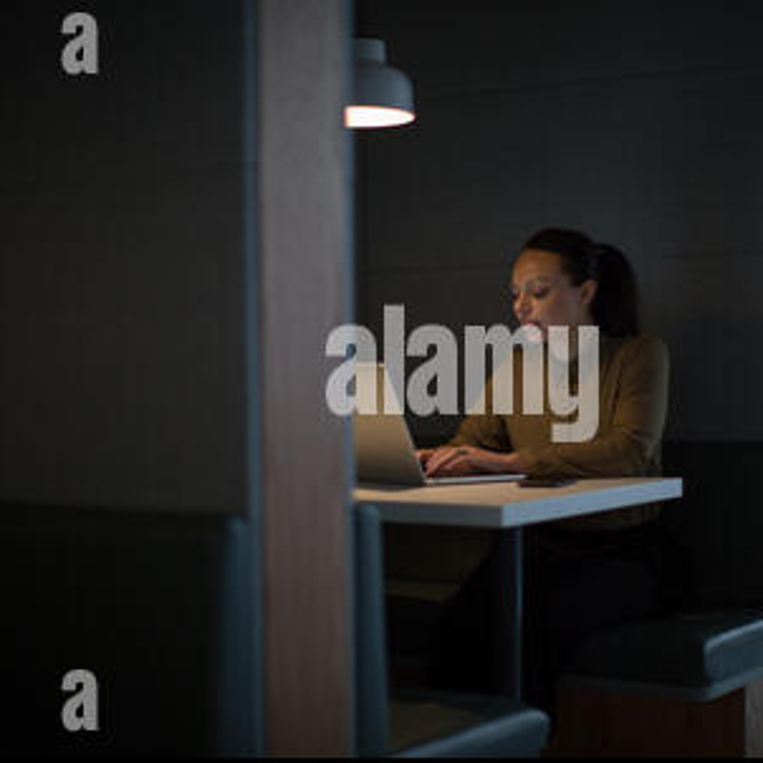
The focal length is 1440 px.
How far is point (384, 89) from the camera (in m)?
3.23
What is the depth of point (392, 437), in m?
2.81
